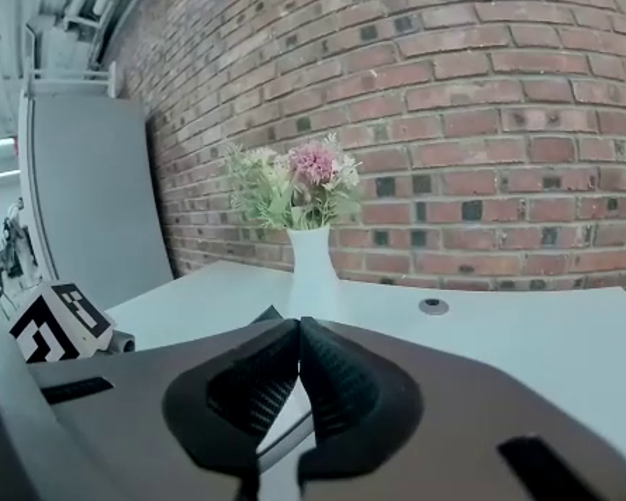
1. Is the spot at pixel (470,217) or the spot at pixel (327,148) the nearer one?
spot at pixel (327,148)
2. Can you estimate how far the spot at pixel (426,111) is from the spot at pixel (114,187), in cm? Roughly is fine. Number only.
119
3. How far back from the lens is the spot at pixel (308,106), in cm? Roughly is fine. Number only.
46
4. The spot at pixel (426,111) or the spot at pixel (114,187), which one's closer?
spot at pixel (426,111)
